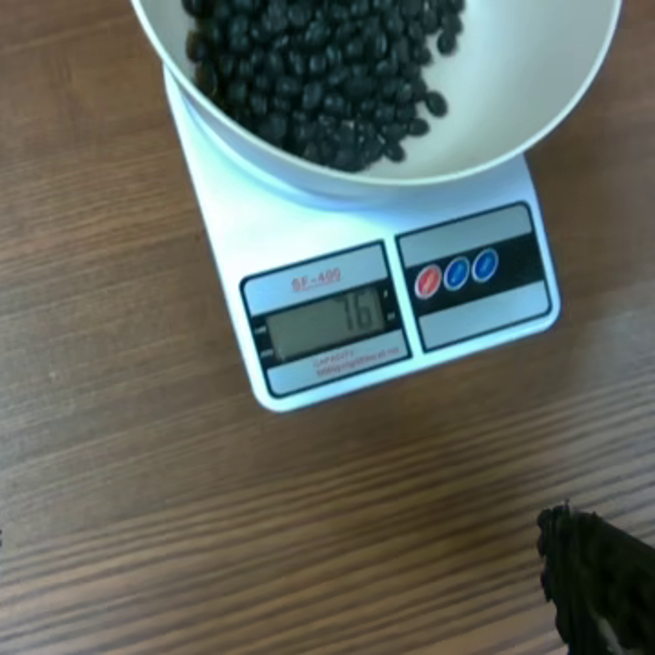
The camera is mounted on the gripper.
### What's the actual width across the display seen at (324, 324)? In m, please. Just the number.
0.021

